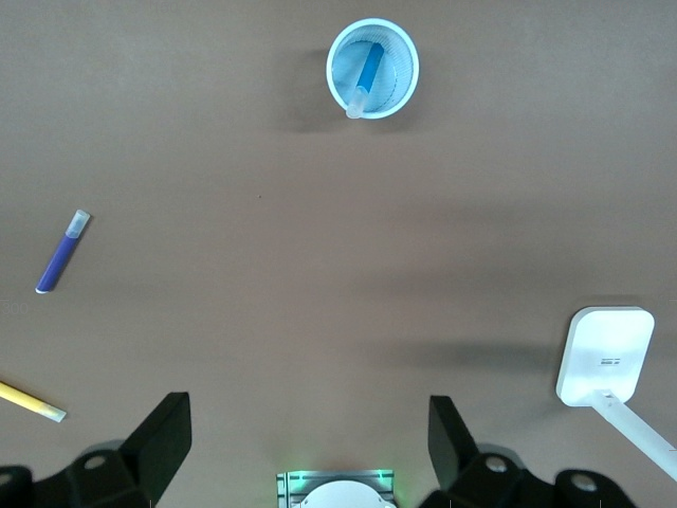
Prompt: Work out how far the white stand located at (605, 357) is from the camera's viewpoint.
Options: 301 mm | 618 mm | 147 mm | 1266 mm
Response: 618 mm

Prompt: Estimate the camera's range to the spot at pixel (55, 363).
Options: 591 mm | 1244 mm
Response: 591 mm

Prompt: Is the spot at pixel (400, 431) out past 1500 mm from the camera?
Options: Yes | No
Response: No

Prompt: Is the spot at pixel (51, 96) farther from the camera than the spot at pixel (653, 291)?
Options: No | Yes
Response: No

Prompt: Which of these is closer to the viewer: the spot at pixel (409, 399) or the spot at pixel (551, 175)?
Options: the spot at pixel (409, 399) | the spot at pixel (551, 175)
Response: the spot at pixel (551, 175)

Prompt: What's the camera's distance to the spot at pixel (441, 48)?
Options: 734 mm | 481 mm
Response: 481 mm

